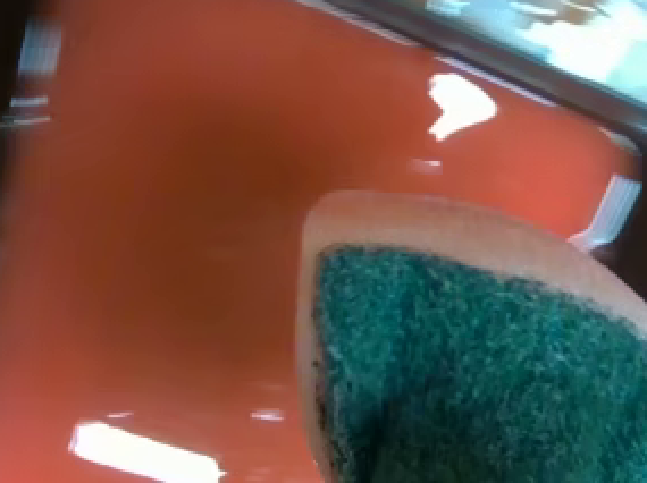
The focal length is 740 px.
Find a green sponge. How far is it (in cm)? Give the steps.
Position in the image: (511, 420)
Edge pixels: (334, 463), (609, 313)
Apparent size = √((609 - 334)² + (463 - 313)²) = 313 px
Real size ≈ 3.5 cm
Depth = focal length · real size / apparent size = 740 · 3.5 / 313 = 8.3 cm
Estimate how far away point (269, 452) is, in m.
0.247
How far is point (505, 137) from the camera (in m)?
0.213
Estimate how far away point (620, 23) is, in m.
0.210
